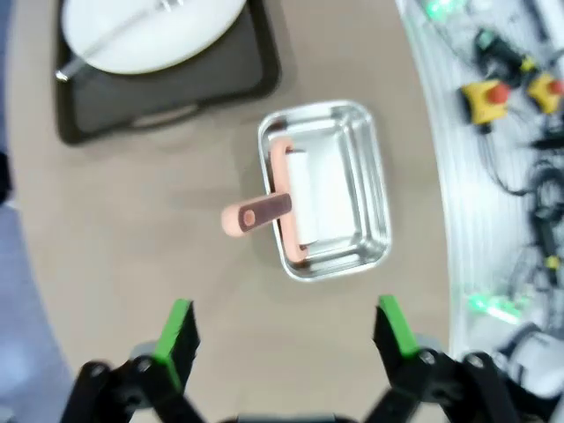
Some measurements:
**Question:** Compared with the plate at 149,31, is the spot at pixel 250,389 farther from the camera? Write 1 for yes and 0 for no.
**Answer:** 1

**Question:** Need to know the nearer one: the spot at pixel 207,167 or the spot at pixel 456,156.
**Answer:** spot at pixel 207,167

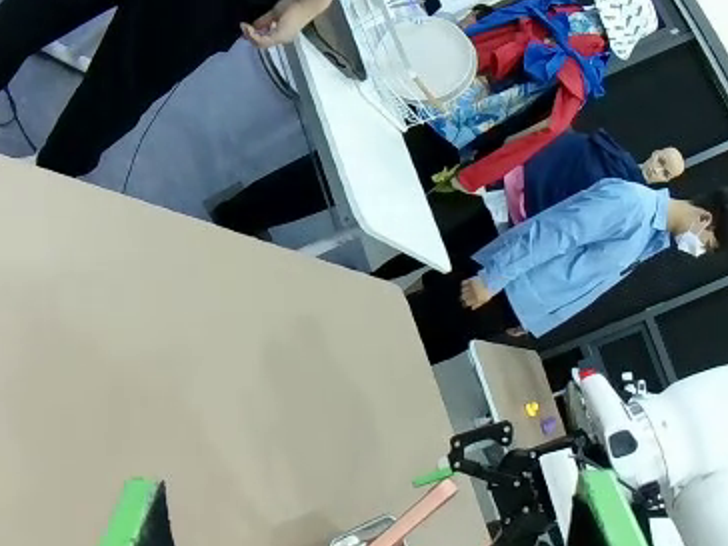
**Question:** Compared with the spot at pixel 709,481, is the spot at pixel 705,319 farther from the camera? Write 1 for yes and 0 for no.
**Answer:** 1

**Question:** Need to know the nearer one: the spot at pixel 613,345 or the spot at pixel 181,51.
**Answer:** spot at pixel 181,51

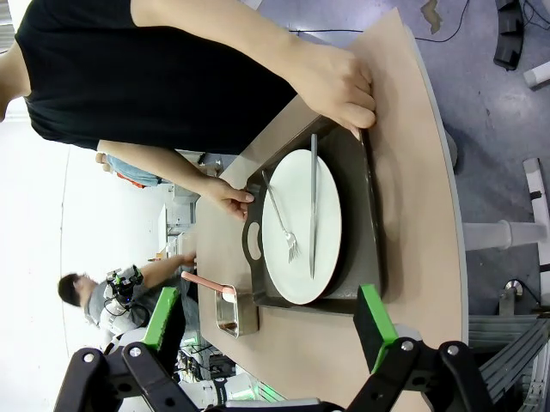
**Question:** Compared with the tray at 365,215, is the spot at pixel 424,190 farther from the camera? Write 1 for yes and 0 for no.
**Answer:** 0

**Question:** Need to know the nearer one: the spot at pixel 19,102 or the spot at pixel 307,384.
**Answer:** spot at pixel 307,384

